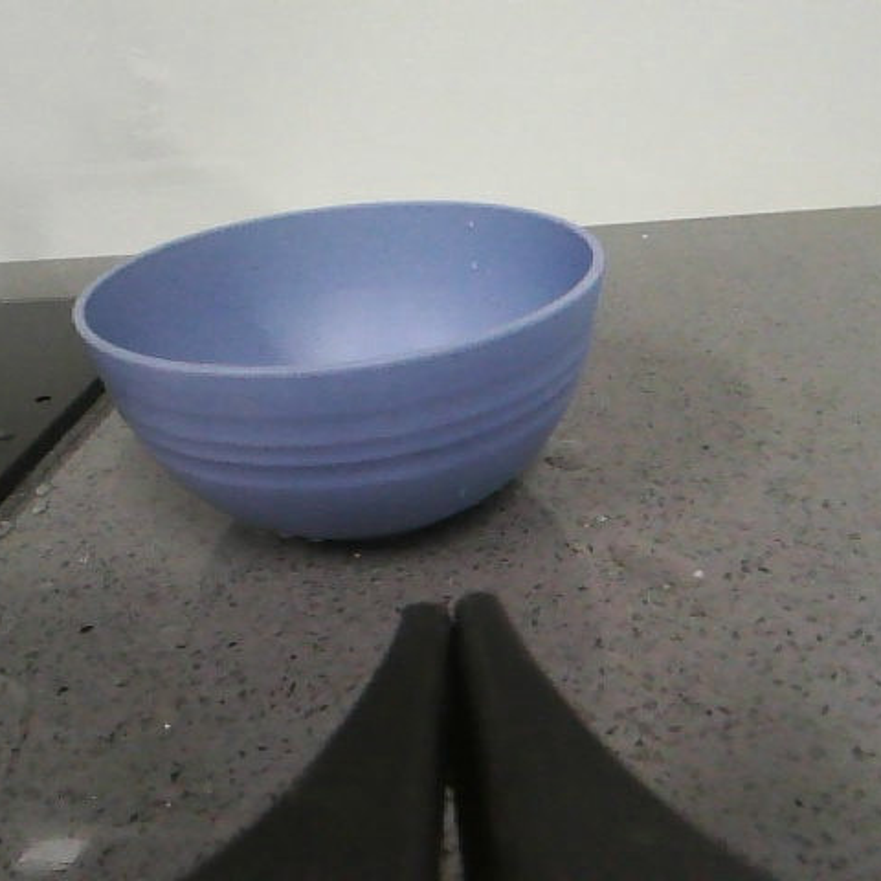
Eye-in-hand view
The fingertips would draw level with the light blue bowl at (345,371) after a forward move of 9.0 centimeters.
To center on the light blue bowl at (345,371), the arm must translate left.
